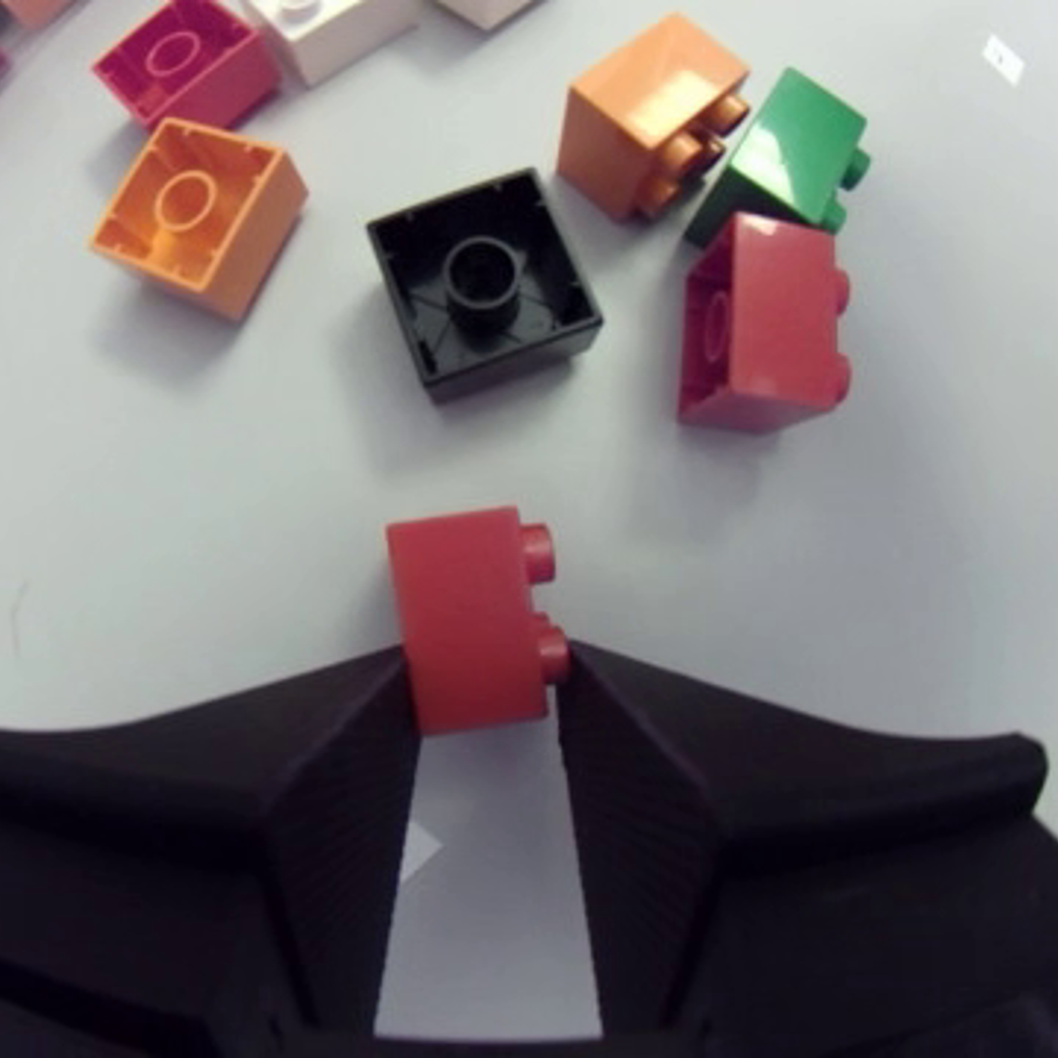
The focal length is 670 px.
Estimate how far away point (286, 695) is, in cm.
7.0
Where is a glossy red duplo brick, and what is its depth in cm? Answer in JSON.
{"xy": [471, 612], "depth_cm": 9.2}
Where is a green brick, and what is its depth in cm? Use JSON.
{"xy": [794, 154], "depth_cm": 9.9}
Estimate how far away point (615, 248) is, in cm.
13.0
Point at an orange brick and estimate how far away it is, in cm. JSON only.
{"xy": [650, 110], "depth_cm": 10.0}
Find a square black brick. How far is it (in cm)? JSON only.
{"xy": [486, 280], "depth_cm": 11.6}
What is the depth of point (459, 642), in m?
0.092
